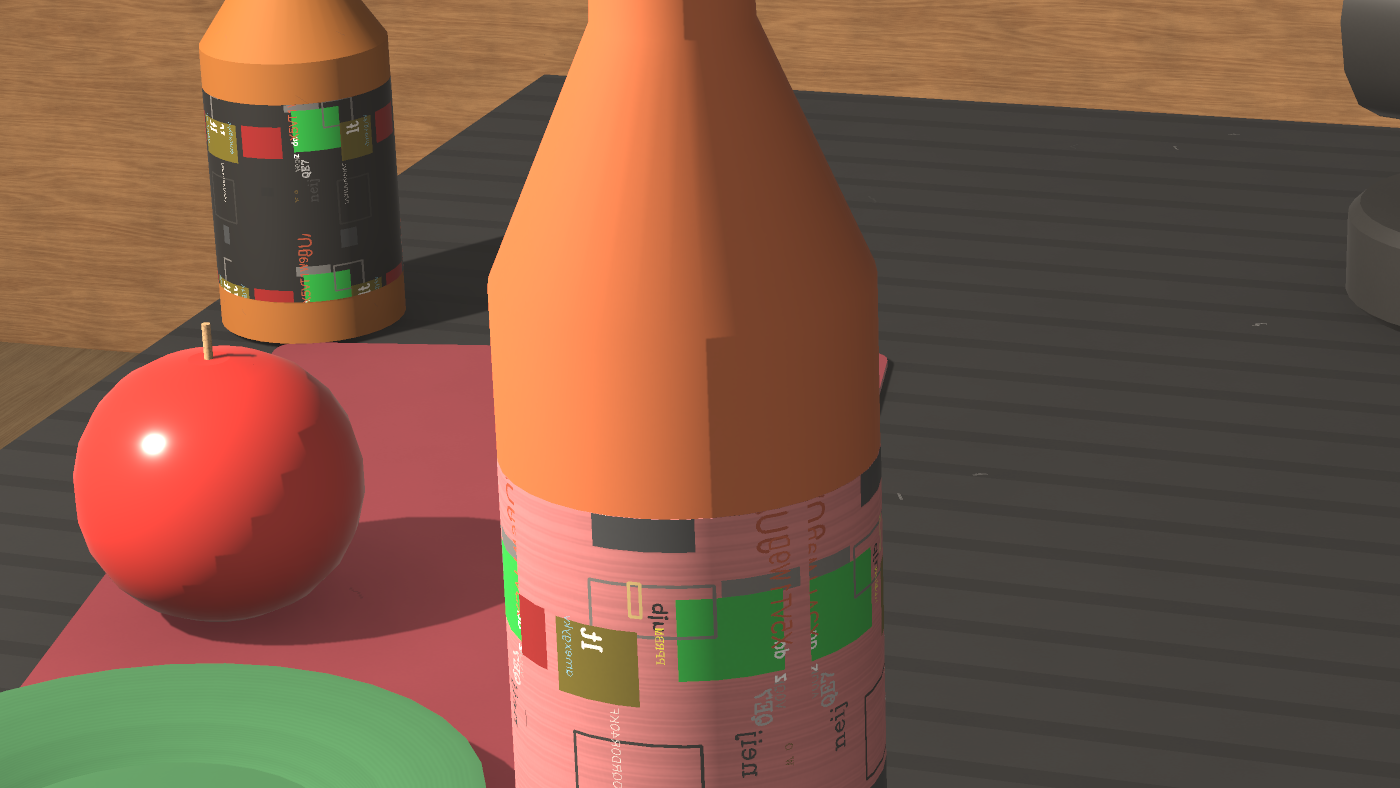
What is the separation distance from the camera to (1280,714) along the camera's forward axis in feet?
3.047

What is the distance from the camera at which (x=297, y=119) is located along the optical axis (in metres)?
1.196

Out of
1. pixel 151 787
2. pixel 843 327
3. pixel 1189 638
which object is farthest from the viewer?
pixel 1189 638

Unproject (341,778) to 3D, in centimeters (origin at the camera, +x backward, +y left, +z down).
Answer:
(-89.1, 9.0, 9.7)

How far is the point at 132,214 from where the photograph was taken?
3.967m

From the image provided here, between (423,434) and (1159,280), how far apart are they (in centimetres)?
28.7

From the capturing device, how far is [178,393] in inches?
38.27

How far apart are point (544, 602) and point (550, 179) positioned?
83 mm

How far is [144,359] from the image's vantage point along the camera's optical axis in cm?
122.0

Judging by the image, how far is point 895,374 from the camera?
118.1cm

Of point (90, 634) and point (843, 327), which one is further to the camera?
point (90, 634)

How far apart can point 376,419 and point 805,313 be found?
504 mm

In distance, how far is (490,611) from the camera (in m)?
1.003

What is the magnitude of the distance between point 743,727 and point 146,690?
290 mm

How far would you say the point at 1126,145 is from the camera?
142.1 centimetres

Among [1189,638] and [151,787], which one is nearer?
[151,787]

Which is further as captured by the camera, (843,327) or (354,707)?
(354,707)

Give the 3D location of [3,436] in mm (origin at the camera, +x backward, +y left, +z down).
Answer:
(-3790, 744, 45)

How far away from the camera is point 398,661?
0.974 meters

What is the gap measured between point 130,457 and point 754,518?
33.9 cm

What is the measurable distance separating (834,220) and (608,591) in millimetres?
83

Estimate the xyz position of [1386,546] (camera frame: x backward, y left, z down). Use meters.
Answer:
(-1.031, -0.199, 0.044)

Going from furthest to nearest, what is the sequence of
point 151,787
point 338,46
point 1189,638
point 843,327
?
point 338,46
point 1189,638
point 151,787
point 843,327
